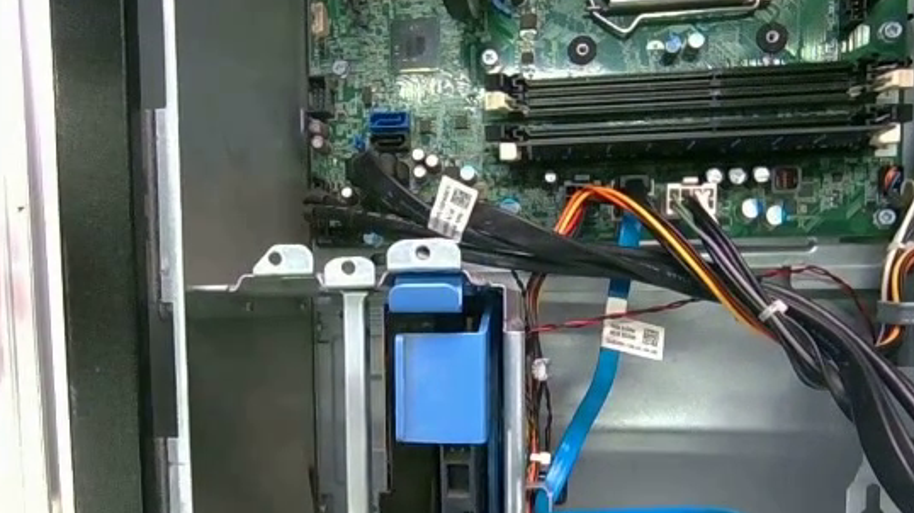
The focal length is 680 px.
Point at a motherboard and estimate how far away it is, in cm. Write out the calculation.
Pixel: (529, 65)
Edge pixels: (310, 84), (909, 84)
Size in the image = 909 - 310 = 599 px
True size ≈ 23.7 cm
Distance = focal length · true size / size in the image = 680 · 23.7 / 599 = 26.9 cm
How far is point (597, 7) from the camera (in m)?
0.28
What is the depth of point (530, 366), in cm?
23.4
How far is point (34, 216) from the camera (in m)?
0.35
